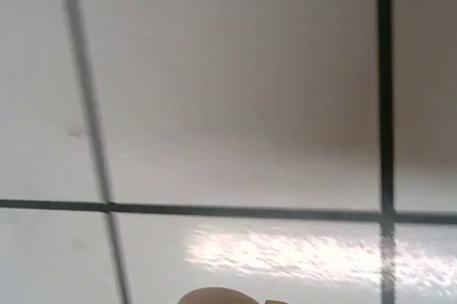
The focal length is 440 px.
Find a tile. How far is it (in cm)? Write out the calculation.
Pixel: (229, 9)
Opposite edges: (91, 56), (374, 52)
Apparent size = sqrt((374 - 91)**2 + (56 - 52)**2) = 283 px
Real size ~ 9.2 cm
Distance = focal length * real size / apparent size = 440 * 9.2 / 283 = 14.3 cm
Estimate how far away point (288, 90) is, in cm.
13.0
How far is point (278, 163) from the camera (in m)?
0.138
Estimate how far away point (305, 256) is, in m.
0.143
